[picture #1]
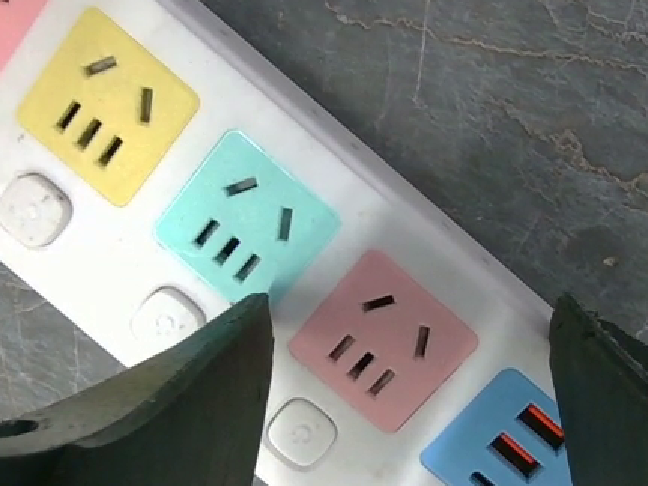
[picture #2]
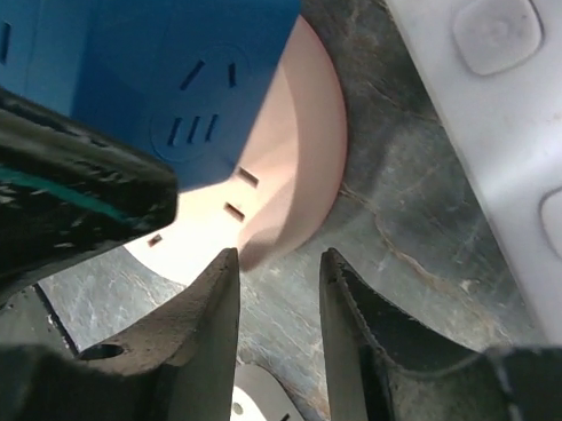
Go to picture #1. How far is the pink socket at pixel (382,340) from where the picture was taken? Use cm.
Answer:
15.3 centimetres from the camera.
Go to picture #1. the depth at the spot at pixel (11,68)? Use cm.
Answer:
16.0 centimetres from the camera.
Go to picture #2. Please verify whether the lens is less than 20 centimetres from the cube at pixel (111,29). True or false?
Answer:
True.
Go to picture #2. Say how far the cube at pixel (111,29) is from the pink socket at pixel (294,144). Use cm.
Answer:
roughly 6.4 centimetres
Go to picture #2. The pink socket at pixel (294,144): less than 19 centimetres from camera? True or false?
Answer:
True.
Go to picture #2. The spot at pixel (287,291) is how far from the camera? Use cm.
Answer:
Roughly 18.4 centimetres.
